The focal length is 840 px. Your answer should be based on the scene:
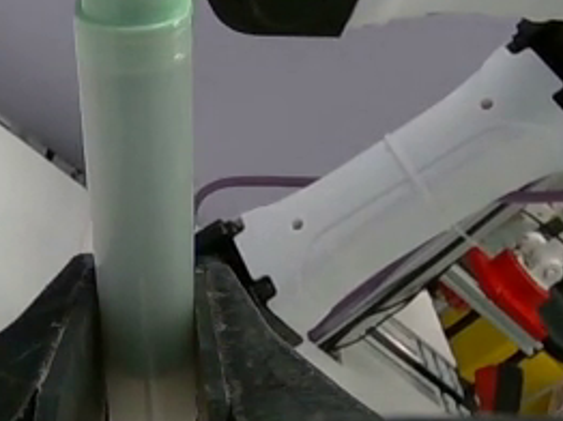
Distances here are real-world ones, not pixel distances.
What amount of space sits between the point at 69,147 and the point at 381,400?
1.357 ft

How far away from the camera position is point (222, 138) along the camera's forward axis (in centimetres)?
78.1

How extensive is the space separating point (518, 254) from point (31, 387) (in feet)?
4.98

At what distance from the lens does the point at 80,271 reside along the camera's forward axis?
129 millimetres

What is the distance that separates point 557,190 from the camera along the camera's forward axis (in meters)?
0.49

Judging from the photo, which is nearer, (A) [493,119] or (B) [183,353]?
(B) [183,353]

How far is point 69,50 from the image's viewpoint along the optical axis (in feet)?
2.36

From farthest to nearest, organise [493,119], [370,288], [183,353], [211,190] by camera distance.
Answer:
[370,288], [211,190], [493,119], [183,353]

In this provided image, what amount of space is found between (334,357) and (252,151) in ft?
0.77

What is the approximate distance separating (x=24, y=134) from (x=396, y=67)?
1.112 ft

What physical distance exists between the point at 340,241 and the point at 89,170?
0.36 meters

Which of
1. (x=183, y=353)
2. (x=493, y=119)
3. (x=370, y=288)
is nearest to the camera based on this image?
(x=183, y=353)

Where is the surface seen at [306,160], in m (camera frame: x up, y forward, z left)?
(0.048, 0.804, -0.022)

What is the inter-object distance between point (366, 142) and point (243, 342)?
0.71 m

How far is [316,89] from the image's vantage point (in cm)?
76.3

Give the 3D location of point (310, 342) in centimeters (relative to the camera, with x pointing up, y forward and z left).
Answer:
(-13.2, 85.8, -2.7)

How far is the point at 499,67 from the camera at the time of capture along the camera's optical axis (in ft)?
1.52

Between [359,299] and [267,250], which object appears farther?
[359,299]

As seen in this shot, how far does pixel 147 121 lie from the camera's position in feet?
0.35

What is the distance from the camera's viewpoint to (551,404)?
3566 millimetres

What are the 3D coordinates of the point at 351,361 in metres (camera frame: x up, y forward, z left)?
(-0.158, 0.901, -0.071)

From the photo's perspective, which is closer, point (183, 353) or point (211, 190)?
point (183, 353)

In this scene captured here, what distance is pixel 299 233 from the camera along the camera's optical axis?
1.559 ft
